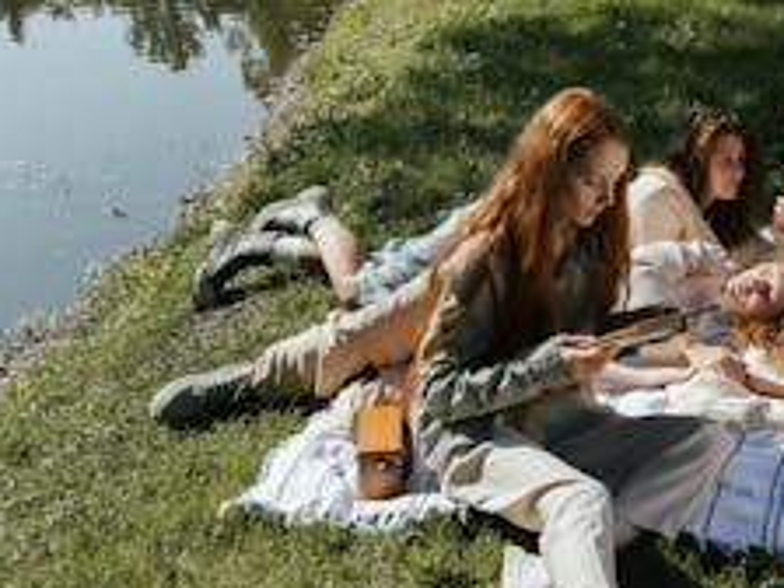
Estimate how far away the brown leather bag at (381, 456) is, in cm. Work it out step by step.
Opposite edges: (380, 400), (383, 500)
True size ≈ 36.3 cm
Apparent size = √((383 - 380)² + (500 - 400)²) = 100 px
Focal length ≈ 1400 px
Distance = focal length · true size / apparent size = 1400 · 36.3 / 100 = 508.2 cm
